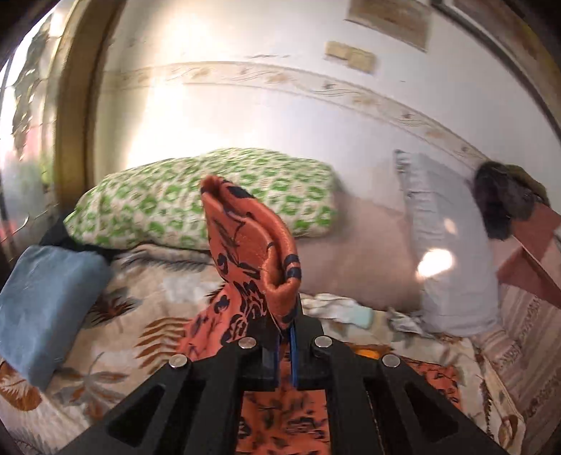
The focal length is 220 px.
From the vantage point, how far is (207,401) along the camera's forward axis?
4.4 cm

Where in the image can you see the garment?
[252,247]

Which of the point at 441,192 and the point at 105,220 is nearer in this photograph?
the point at 105,220

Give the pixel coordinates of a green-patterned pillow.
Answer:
[194,196]

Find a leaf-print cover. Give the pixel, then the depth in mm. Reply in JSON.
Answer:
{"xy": [112, 340], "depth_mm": 267}

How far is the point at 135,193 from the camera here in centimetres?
40.4

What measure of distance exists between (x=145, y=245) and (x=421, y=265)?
70.5 cm

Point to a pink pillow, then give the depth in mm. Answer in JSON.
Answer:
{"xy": [360, 254], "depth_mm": 533}

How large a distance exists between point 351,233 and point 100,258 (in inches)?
23.92

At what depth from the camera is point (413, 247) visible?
1.784 feet

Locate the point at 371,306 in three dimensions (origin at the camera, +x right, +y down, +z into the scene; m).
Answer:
(0.239, 0.201, 0.512)

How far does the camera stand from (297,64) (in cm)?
60.6

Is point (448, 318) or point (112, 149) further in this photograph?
point (112, 149)

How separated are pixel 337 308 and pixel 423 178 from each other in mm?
456

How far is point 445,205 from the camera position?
506 millimetres

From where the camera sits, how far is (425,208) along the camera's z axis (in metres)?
0.524

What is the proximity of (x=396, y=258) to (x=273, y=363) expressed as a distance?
0.564 m

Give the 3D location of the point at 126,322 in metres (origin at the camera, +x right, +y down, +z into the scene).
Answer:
(-0.291, 0.173, 0.310)

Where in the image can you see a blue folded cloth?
(47, 304)

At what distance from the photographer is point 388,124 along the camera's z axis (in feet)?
2.125

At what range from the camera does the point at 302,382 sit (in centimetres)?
6.2

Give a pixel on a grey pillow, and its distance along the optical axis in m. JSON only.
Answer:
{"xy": [445, 247], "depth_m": 0.446}

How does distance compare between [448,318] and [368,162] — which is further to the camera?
[368,162]
